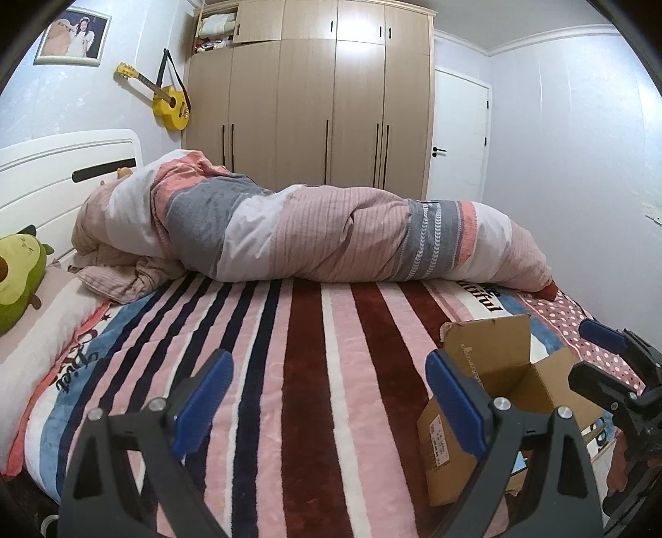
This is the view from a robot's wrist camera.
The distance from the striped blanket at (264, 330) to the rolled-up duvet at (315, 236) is 24 cm.
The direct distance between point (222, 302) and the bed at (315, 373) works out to 33 cm.
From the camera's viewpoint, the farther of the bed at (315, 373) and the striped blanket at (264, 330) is the striped blanket.
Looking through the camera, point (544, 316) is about 52 cm away.
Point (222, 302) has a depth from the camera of 60 cm.
